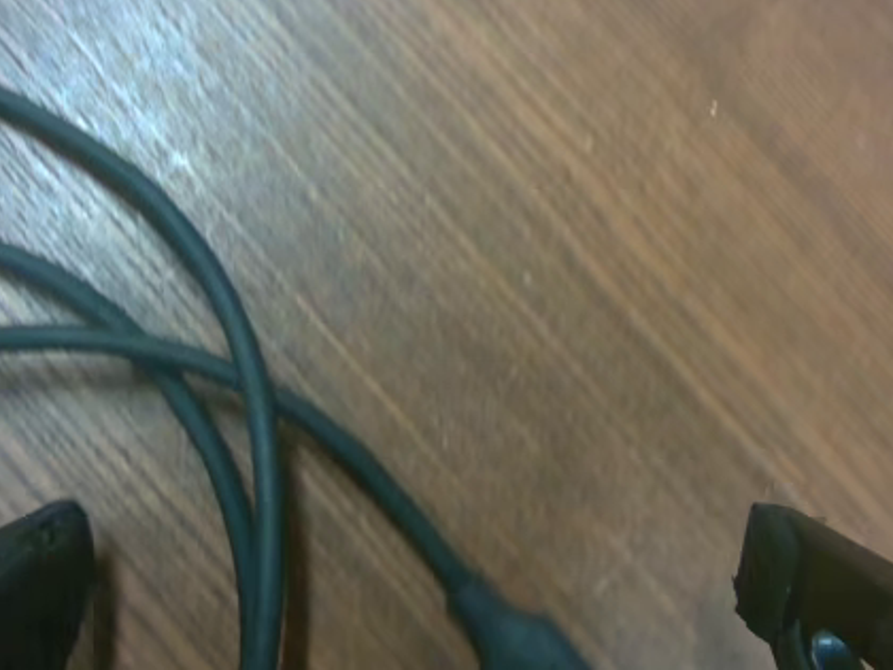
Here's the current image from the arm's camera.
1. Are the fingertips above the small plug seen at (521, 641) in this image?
Yes.
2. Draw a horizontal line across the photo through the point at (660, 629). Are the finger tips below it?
No.
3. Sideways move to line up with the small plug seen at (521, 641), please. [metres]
0.015 m to the right.
